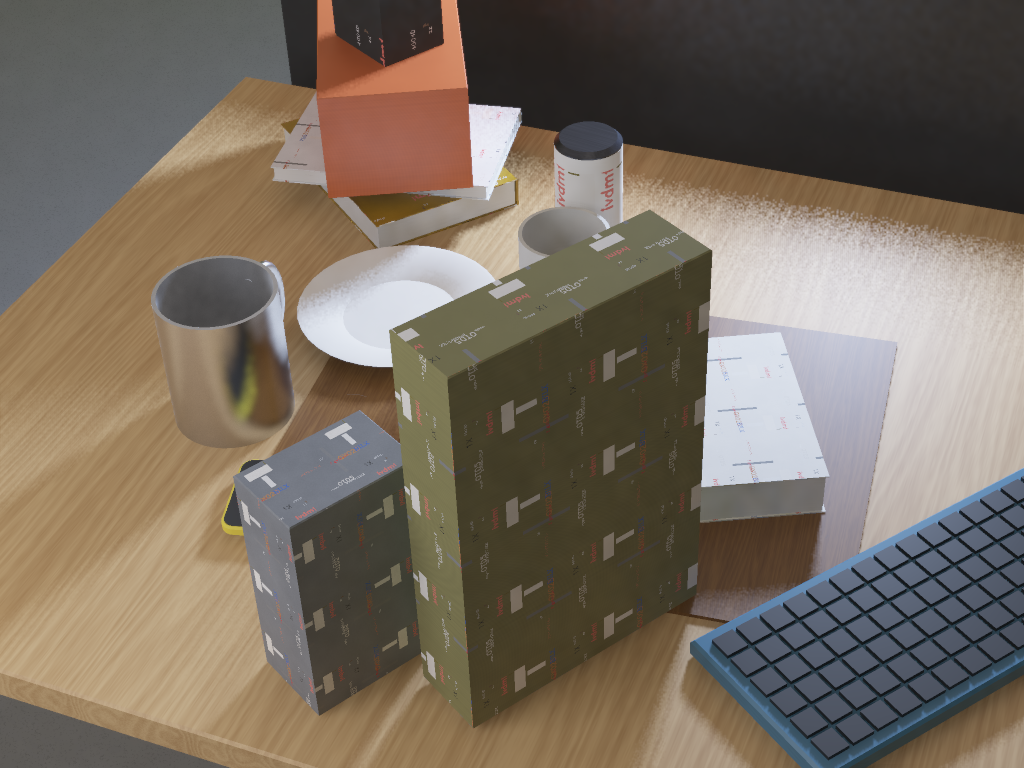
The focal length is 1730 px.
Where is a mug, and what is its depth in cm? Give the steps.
Location: (229, 362)
Edge pixels: (209, 257), (247, 445)
Size in the image = sqrt((247 - 209)^2 + (445 - 257)^2) = 192 px
Actual size ≈ 14.1 cm
Distance from the camera = focal length * actual size / size in the image = 1730 * 14.1 / 192 = 127.0 cm
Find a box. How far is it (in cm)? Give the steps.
Location: (332, 560)
Edge pixels: (252, 578), (410, 550)
Size in the image = sqrt((410 - 252)^2 + (578 - 550)^2) = 160 px
Actual size ≈ 9.7 cm
Distance from the camera = focal length * actual size / size in the image = 1730 * 9.7 / 160 = 104.9 cm
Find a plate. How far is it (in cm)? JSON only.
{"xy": [381, 298], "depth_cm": 139.0}
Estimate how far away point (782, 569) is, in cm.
114.6
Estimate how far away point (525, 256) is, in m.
1.30
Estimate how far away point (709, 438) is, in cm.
120.0
